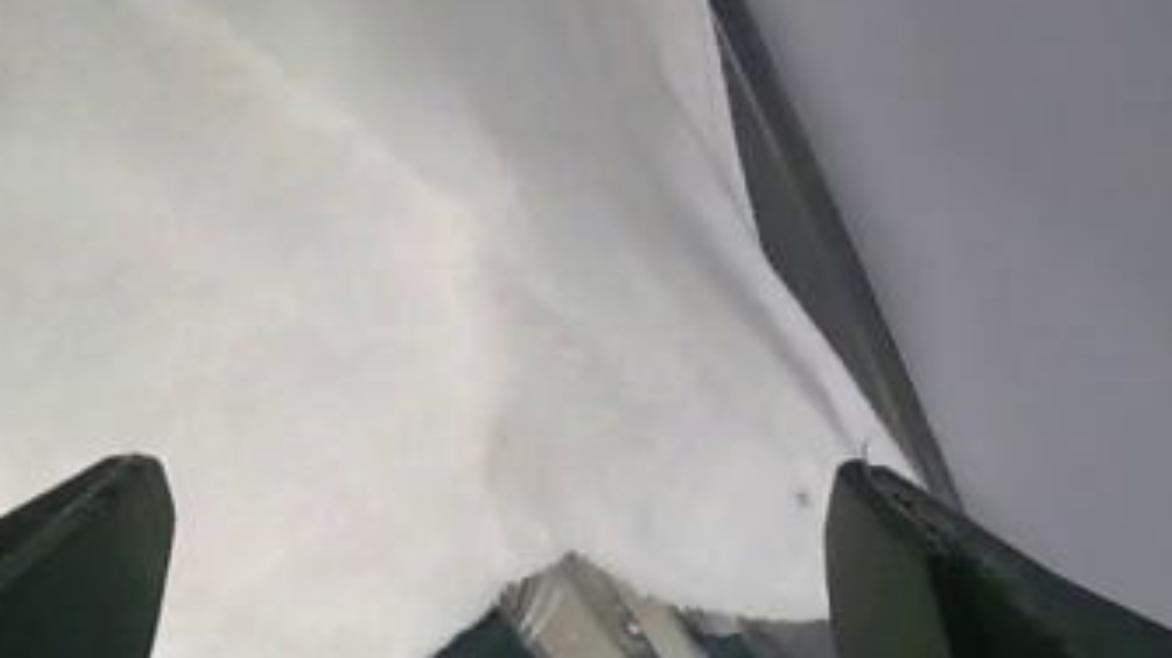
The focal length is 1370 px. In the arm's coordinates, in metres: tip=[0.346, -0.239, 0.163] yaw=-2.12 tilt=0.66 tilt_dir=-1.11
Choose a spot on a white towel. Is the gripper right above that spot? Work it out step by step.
White towel: at (232, 106)
Where the gripper would land: (272, 252)
Error right in the image ≈ -0.006 m
Error up in the image ≈ 0.025 m
Image right, in the arm's axes = (cos(yaw), sin(yaw)) = (cos(-2.12), sin(-2.12)) = (-0.522, -0.853)
Image up, in the arm's axes = (-sin(yaw), cos(yaw)) = (0.853, -0.522)
Move = error right · image right + error up · image up = -0.006 · (-0.522, -0.853) + 0.025 · (0.853, -0.522) = (0.024, -0.008) m
New position = tip + move = (0.346, -0.239) + (0.024, -0.008) = (0.370, -0.247) m
Length of the move = √(0.024² + (-0.008)²) = 0.025 m
Lined up (within 0.02 m)? 0.025 ≥ 0.02, so no
